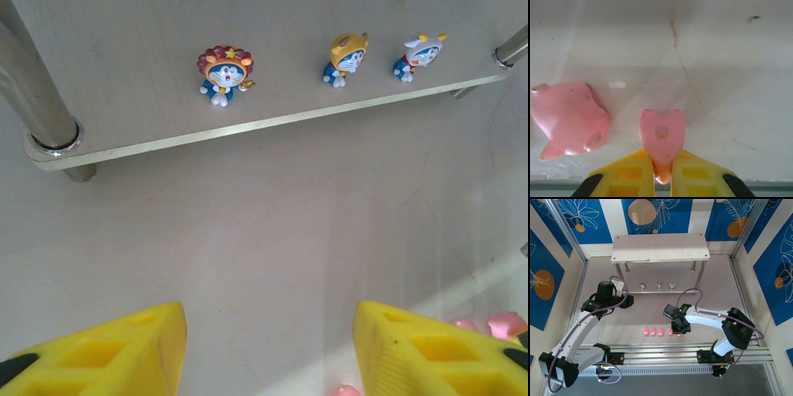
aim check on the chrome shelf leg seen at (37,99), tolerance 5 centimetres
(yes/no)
no

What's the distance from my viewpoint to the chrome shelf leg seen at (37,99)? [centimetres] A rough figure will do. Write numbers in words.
sixteen centimetres

